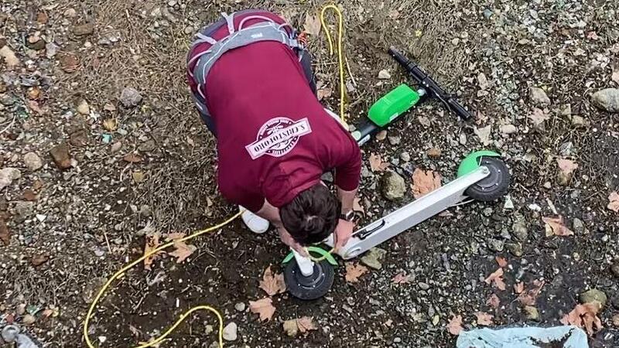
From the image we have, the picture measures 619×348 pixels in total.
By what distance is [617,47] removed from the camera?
4.14 m

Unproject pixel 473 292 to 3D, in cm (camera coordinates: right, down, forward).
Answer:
(84, 61, 347)

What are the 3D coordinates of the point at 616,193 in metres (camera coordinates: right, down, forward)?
(1.69, 0.11, 3.72)

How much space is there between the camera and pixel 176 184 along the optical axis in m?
3.68

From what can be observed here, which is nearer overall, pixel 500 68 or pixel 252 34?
pixel 252 34

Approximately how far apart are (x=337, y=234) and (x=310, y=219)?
0.83 metres

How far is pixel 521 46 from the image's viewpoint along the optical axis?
413 cm

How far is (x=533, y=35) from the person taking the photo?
4.16 metres

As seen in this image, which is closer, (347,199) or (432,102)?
(347,199)

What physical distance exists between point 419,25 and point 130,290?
2.31 m

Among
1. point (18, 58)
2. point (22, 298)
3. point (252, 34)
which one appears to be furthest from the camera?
point (18, 58)

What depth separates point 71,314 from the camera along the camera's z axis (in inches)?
132

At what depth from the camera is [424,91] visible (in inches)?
153

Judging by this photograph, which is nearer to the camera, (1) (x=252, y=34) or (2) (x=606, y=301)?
(1) (x=252, y=34)

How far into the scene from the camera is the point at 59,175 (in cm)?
369

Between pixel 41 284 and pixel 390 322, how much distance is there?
1773 mm

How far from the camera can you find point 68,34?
13.4 ft

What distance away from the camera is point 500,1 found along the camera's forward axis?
14.0 feet

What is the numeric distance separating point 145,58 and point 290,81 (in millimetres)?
1721

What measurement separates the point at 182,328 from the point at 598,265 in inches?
85.7

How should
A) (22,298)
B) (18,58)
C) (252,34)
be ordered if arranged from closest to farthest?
(252,34)
(22,298)
(18,58)

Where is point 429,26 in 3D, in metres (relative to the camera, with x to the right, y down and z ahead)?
(0.74, -0.91, 4.15)

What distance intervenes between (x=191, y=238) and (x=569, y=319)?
198cm
